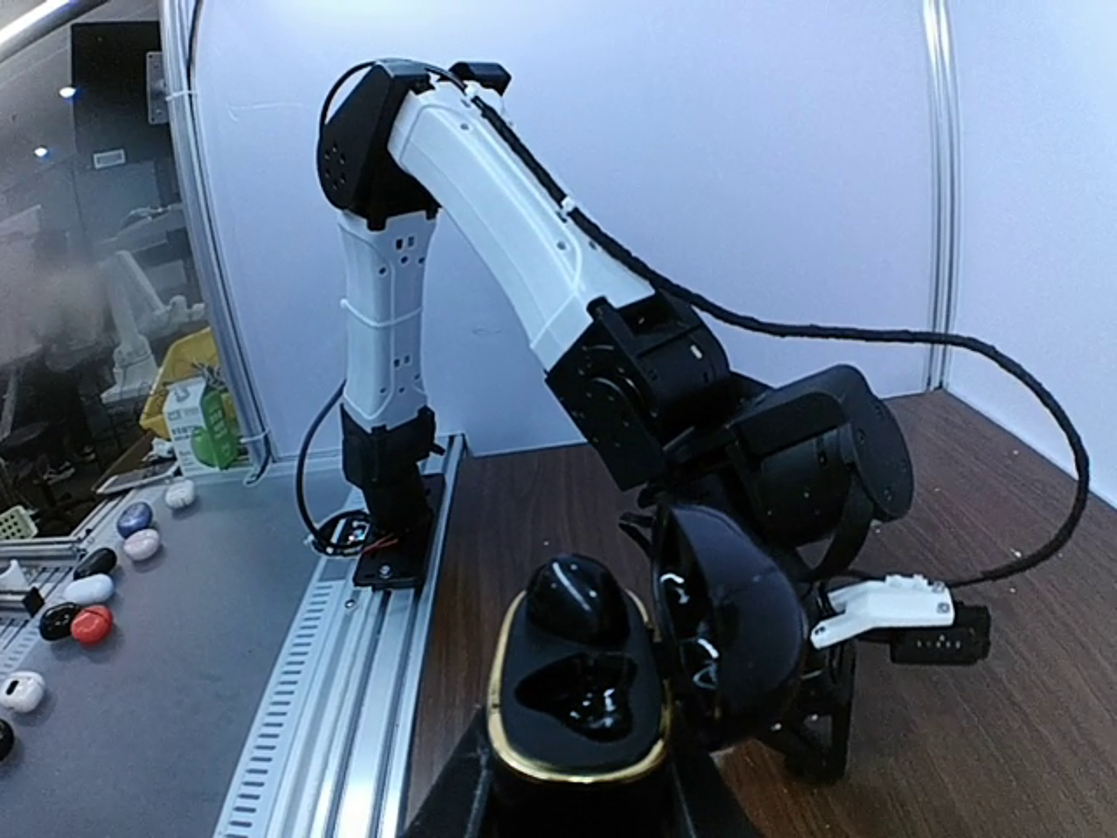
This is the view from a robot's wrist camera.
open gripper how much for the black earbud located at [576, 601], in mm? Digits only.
16
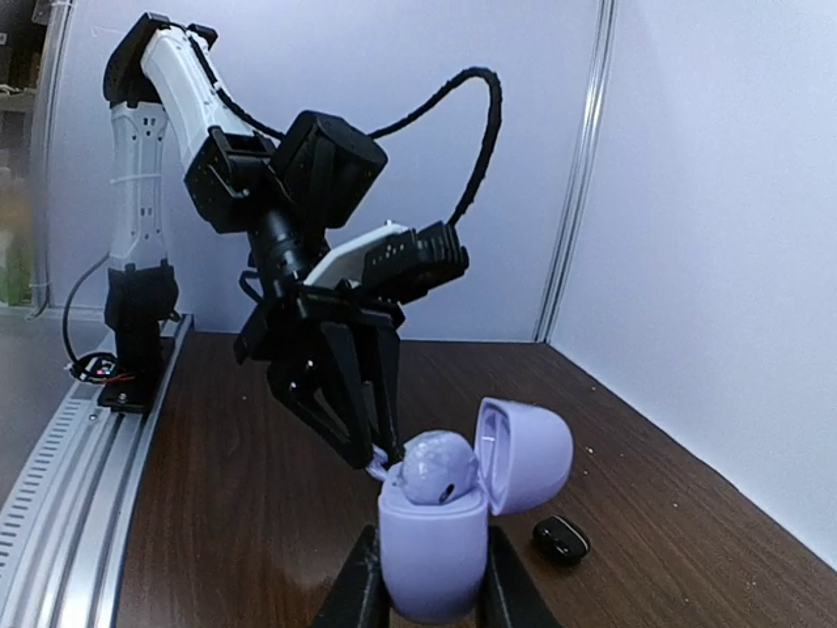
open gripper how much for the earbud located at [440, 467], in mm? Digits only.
14
